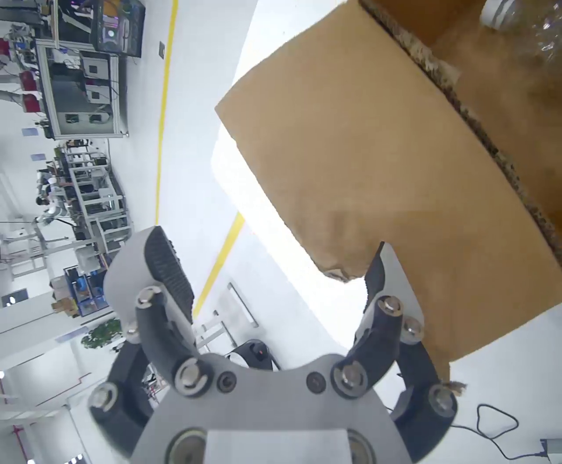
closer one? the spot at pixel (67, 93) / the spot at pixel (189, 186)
The spot at pixel (189, 186).
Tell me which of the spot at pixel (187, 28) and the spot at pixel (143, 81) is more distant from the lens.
The spot at pixel (143, 81).
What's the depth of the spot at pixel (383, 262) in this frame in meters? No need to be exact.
Approximately 0.1 m.
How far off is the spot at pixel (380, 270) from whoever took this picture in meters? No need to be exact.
Approximately 0.1 m.
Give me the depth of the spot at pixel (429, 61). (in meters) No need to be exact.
Approximately 0.1 m.
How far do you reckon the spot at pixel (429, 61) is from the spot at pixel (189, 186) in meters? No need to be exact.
Approximately 2.2 m.
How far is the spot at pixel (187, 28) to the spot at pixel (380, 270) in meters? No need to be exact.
Approximately 2.1 m.
